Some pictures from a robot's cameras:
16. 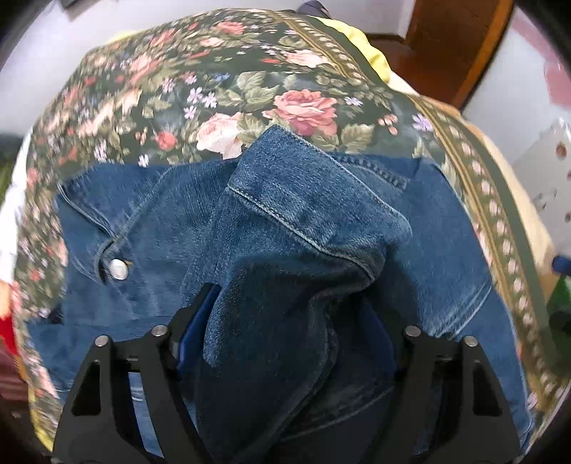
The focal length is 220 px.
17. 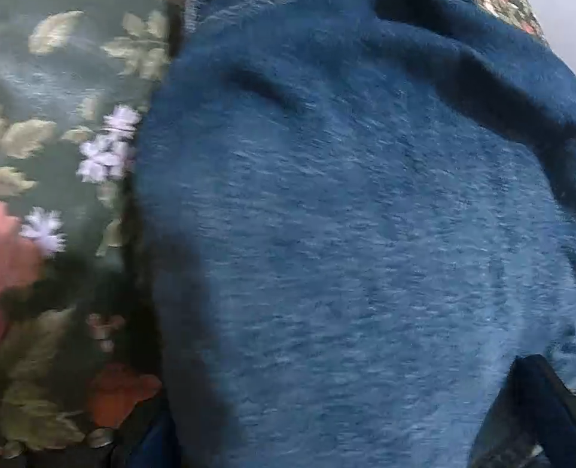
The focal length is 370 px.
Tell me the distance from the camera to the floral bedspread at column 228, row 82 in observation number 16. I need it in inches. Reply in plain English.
The floral bedspread at column 228, row 82 in observation number 16 appears at a camera distance of 6.3 in.
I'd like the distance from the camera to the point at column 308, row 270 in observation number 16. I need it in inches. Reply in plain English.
From where the picture was taken, the point at column 308, row 270 in observation number 16 is about 3.5 in away.
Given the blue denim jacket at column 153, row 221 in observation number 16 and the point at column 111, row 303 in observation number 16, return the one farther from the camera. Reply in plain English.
Looking at the blue denim jacket at column 153, row 221 in observation number 16 and the point at column 111, row 303 in observation number 16, the one further back is the point at column 111, row 303 in observation number 16.
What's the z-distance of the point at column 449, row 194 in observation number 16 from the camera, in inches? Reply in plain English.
From the lens, the point at column 449, row 194 in observation number 16 is about 4.3 in away.
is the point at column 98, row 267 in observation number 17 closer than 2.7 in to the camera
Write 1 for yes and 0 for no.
0
